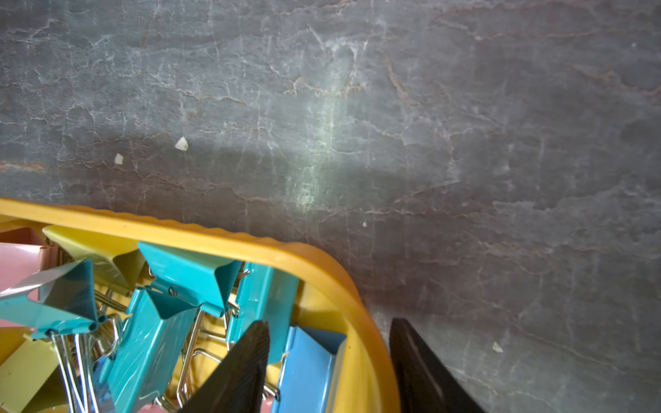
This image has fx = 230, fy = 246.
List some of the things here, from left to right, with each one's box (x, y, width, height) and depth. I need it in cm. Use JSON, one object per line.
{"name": "yellow binder clip", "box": [42, 225, 103, 71], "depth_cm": 13.5}
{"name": "blue binder clip", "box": [99, 287, 99, 126], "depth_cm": 12.0}
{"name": "blue binder clip", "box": [138, 242, 104, 75], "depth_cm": 12.3}
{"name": "blue binder clip", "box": [227, 263, 71, 101], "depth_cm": 11.8}
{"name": "blue binder clip", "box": [271, 326, 75, 87], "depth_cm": 12.1}

